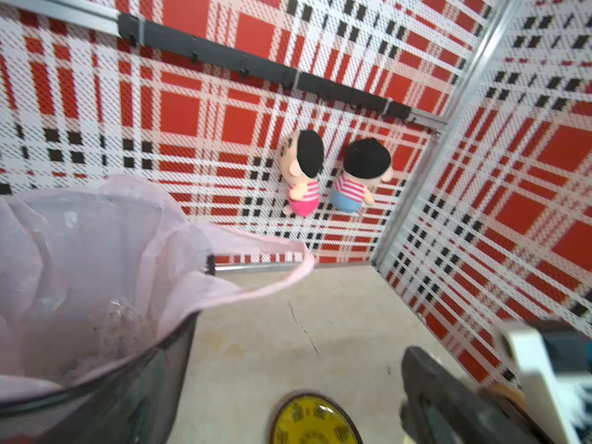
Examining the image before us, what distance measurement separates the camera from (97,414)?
0.064 metres

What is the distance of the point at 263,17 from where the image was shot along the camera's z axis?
1.385 feet

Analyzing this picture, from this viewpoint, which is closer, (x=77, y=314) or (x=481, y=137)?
(x=77, y=314)

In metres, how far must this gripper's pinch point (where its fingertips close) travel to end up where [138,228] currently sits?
0.297

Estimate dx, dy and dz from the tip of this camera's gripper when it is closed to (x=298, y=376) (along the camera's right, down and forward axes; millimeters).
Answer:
(9, 220, 373)

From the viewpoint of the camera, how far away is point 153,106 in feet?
1.420

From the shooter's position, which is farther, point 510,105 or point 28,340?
point 510,105

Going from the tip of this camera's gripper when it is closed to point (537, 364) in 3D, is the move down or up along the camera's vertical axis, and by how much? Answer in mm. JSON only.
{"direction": "down", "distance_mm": 50}

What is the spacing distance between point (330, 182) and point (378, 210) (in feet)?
0.725

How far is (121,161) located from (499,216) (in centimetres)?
83.4

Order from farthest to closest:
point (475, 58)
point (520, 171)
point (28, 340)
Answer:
1. point (475, 58)
2. point (520, 171)
3. point (28, 340)

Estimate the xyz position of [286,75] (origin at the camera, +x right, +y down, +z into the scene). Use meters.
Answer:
(-0.018, -0.251, 0.454)

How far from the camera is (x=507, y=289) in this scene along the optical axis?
0.603 m

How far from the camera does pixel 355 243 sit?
0.841 m

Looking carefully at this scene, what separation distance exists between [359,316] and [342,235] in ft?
0.810

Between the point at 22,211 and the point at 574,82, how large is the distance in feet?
2.951

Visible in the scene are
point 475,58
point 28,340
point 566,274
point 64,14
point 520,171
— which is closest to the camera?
point 28,340

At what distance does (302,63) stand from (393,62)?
218 mm

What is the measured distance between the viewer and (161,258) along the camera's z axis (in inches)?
11.76

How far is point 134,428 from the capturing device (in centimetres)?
8.0

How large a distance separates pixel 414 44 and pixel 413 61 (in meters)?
0.033

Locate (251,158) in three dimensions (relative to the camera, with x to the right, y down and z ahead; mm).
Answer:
(-103, -135, 565)

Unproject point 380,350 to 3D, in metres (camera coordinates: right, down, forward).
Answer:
(0.189, 0.269, 0.577)

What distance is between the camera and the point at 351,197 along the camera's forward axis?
597 mm

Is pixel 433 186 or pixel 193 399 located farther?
pixel 433 186

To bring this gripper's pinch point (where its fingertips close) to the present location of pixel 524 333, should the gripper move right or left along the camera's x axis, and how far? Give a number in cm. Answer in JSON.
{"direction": "right", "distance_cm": 17.9}

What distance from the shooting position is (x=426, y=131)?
71.3 cm
